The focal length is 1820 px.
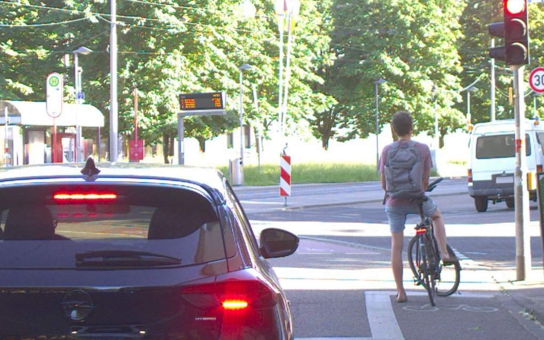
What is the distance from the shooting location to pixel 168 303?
7.00 m

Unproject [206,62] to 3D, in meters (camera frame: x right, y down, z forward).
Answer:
(-2.87, -4.69, 79.59)

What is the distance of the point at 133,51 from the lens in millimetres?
66168

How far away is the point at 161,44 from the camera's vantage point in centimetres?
7500

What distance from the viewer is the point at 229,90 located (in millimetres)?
77183

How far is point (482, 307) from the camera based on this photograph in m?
17.4

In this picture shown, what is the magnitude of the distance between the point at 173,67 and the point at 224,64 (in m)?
4.22

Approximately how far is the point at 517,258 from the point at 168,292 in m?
18.5

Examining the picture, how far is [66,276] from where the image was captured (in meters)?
6.98

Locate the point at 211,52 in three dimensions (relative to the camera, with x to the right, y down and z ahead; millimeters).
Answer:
(-2631, -5092, 79525)

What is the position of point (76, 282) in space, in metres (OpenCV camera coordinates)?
(-0.75, 0.43, 6.97)

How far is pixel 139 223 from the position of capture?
7304 millimetres

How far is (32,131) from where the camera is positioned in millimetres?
58808

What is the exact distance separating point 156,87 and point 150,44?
5.84 ft

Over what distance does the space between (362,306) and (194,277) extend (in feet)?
34.6

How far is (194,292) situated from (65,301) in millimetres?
497

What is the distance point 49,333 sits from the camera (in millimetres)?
6931

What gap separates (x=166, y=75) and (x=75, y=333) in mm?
69390
